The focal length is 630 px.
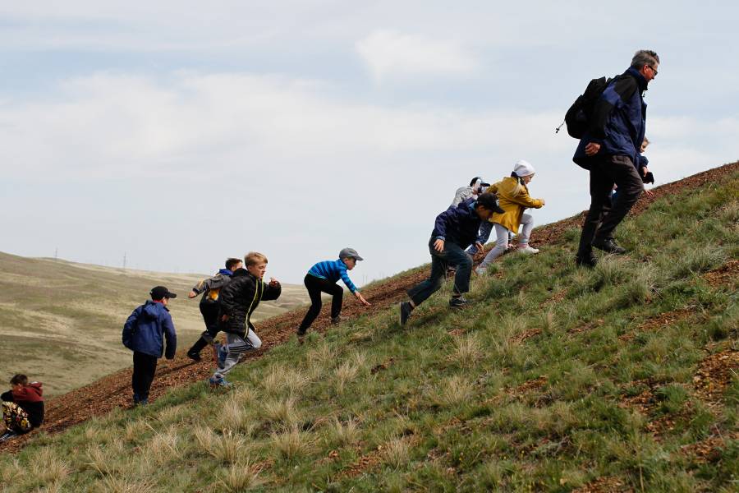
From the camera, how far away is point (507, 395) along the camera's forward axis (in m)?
6.09

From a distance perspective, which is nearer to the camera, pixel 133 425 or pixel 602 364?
pixel 602 364

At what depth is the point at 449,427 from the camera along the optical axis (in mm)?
5816

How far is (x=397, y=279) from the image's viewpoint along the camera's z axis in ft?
58.1

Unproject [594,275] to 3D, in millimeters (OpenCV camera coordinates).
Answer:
(3147, 407, 8820)

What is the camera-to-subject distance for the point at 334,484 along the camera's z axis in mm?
5410

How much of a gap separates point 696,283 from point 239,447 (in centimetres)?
538

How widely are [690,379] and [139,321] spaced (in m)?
8.38

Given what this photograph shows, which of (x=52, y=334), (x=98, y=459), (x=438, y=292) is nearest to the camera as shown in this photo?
(x=98, y=459)

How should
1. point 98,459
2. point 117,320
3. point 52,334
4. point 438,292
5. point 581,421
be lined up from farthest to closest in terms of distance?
point 117,320 → point 52,334 → point 438,292 → point 98,459 → point 581,421

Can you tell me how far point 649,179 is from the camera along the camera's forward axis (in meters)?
9.52

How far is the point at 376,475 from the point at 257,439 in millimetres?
2256

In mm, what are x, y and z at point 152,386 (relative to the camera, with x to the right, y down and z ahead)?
(-4083, 2632, 11875)

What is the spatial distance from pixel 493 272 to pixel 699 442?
7.28 metres

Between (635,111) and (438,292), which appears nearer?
(635,111)

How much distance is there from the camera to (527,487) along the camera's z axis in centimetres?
438

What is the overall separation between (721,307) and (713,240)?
311 centimetres

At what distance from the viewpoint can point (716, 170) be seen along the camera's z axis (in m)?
13.9

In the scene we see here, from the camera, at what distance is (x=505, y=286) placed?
9977 mm

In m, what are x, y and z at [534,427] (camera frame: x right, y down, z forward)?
(1.36, 1.50, 5.23)

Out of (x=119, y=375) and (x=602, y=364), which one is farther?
(x=119, y=375)

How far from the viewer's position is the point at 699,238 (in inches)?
370

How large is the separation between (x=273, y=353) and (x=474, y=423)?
620 cm
